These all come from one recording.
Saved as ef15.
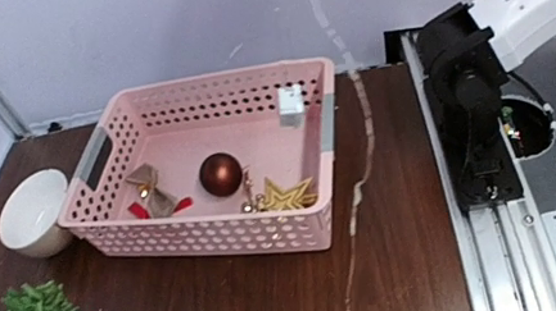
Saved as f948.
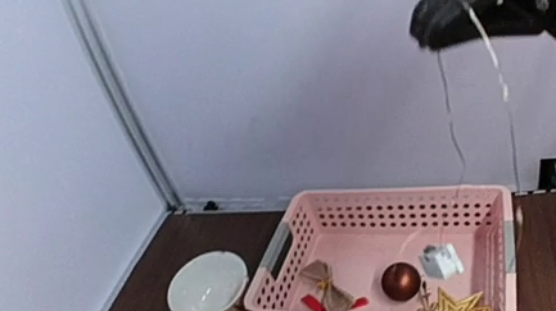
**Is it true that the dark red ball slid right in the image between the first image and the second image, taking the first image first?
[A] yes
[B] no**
[A]

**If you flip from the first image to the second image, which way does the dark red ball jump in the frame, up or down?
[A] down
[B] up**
[A]

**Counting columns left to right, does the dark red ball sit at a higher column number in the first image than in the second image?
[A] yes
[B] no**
[B]

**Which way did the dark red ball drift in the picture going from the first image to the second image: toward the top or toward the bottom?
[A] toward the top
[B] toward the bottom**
[B]

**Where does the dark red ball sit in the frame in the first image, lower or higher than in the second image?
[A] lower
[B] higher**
[B]

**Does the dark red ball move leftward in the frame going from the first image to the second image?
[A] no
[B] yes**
[A]

